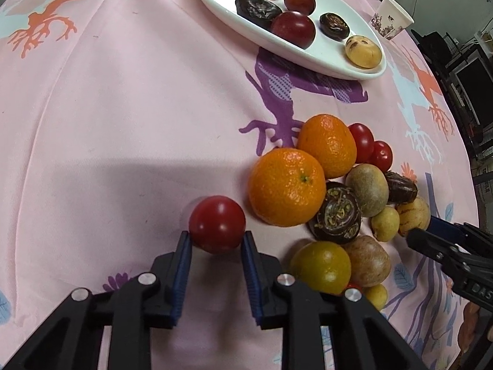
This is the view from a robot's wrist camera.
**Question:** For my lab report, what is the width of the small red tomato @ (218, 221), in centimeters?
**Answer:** 2.9 cm

